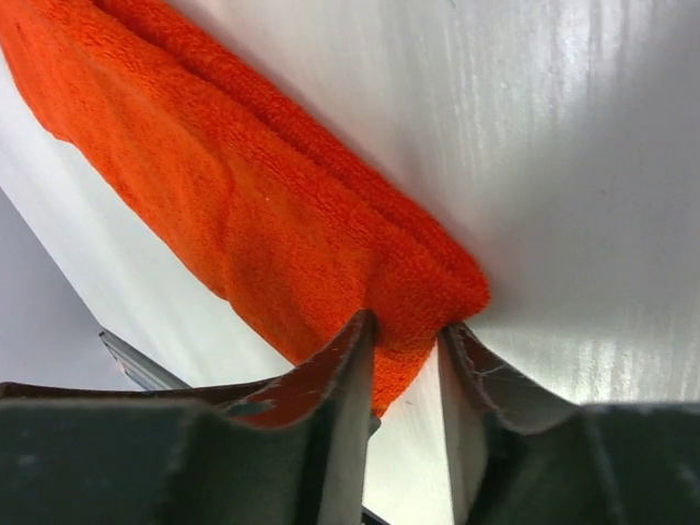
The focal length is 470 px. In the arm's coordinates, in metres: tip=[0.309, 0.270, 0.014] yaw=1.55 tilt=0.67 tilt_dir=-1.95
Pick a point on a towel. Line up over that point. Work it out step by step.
Towel: at (301, 237)
Spot straight below the gripper: (404, 317)
Error right in the picture ≈ -0.039 m
Error up in the picture ≈ 0.015 m
Picture right, in the arm's axes = (cos(yaw), sin(yaw)) = (cos(1.55), sin(1.55)) = (0.021, 1.000)
Picture up, in the arm's axes = (-sin(yaw), cos(yaw)) = (-1.000, 0.021)
Move = error right * picture right + error up * picture up = -0.039 * (0.021, 1.000) + 0.015 * (-1.000, 0.021) = (-0.016, -0.039) m
Goal = tip + move = (0.309, 0.270) + (-0.016, -0.039) = (0.293, 0.231) m
Distance to move = sqrt((-0.016)^2 + (-0.039)^2) = 0.042 m
Lined up already (within 0.02 m)? 0.042 >= 0.02, so no
